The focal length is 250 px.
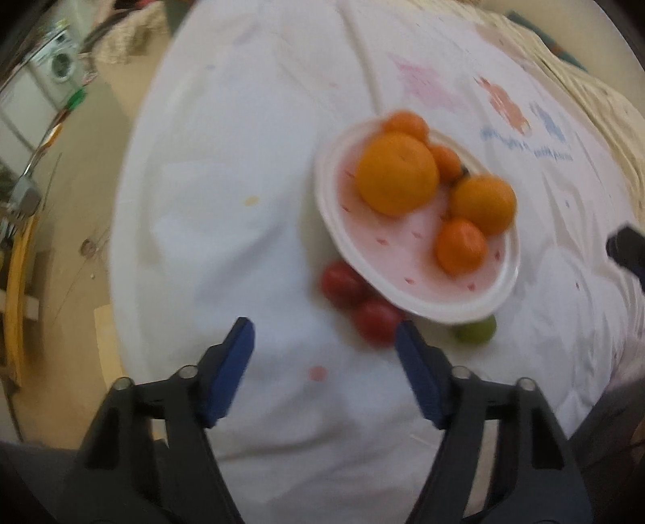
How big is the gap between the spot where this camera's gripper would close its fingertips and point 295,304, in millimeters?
30

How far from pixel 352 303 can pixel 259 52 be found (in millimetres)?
324

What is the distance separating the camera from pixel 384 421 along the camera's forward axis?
5.27 inches

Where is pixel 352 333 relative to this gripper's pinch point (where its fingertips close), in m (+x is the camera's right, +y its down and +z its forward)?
(0.019, 0.013, 0.024)

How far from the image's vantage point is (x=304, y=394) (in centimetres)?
13.6

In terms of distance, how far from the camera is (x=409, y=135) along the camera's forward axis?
7.08 inches

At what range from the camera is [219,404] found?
68 mm

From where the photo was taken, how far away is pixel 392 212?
0.563 ft

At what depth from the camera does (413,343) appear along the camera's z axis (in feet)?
0.301

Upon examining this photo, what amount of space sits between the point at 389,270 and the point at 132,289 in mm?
206

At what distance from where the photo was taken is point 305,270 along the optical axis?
6.41 inches

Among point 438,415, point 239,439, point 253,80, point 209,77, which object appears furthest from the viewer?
point 253,80

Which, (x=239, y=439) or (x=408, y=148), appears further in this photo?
(x=408, y=148)

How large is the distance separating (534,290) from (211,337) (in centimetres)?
28.7

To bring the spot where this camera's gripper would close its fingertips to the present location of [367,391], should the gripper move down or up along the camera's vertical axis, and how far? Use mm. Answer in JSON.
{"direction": "down", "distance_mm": 50}

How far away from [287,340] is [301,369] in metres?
0.020

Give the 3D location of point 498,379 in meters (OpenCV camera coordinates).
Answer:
(0.142, 0.098, 0.148)

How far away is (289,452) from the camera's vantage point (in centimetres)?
12.0

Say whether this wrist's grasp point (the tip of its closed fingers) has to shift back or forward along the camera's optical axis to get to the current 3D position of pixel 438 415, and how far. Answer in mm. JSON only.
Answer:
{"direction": "back", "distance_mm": 68}

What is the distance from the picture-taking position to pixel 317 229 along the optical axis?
0.172m

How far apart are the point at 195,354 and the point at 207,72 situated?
26.6 centimetres

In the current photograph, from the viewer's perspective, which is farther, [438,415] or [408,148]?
[408,148]

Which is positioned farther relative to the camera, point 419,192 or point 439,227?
point 439,227

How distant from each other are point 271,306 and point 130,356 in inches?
5.23

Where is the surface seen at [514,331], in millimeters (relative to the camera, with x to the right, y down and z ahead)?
(169, 65, 166)

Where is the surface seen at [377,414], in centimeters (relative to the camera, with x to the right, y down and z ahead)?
(3.5, 10.0, 13.5)

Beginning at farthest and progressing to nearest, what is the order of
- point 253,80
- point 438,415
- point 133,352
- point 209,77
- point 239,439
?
point 253,80, point 209,77, point 133,352, point 239,439, point 438,415
